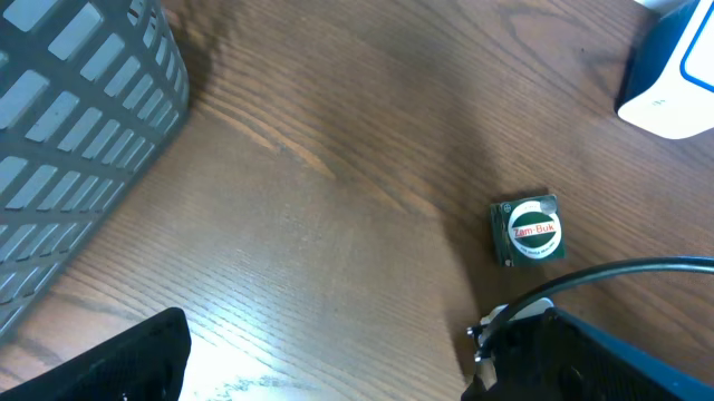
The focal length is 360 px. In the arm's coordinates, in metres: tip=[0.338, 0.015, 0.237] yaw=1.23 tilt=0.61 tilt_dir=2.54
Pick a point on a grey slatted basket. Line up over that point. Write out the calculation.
Grey slatted basket: at (95, 76)
Spot straight below the gripper: (311, 272)
Offset right in the picture ~ -0.114 m
Offset up in the picture ~ 0.104 m
Picture right, in the arm's axes = (cos(yaw), sin(yaw)) = (cos(1.23), sin(1.23)) = (0.334, 0.942)
Picture up, in the arm's axes = (-sin(yaw), cos(yaw)) = (-0.942, 0.334)
Move = offset right * picture right + offset up * picture up = -0.114 * (0.334, 0.942) + 0.104 * (-0.942, 0.334) = (-0.136, -0.073) m
Goal = tip + move = (0.338, 0.015) + (-0.136, -0.073) = (0.202, -0.058) m
Length of the move = sqrt((-0.136)**2 + (-0.073)**2) = 0.154 m
Lined up to begin with (within 0.02 m)? 0.154 >= 0.02, so no
